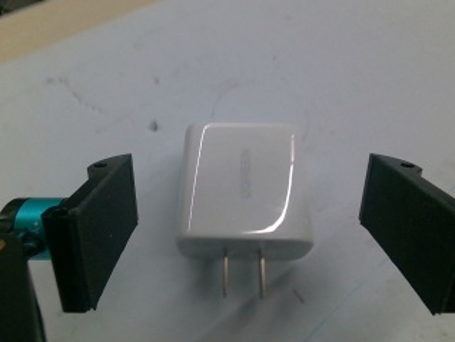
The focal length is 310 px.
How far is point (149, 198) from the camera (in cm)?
13.6
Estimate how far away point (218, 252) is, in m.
0.109
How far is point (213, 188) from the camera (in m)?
0.108
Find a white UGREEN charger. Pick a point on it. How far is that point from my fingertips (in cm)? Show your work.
Where the fingertips would meet: at (248, 190), depth ≈ 11.4 cm
White UGREEN charger: at (243, 208), depth ≈ 10.4 cm
Forward = object depth - fingertip depth = 10.4 - 11.4 = -1.0 cm
Right of the fingertips ≈ -0.2 cm
Down from the fingertips ≈ 0.5 cm
Straight-line distance = sqrt(forward^2 + right^2 + down^2) = sqrt((-1.0)^2 + (-0.2)^2 + 0.5^2) = 1.1 cm
